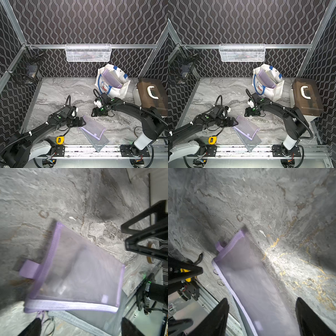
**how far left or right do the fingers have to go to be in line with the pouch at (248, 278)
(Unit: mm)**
Left: 30 mm

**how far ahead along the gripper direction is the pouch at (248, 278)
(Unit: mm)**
Roughly 84 mm

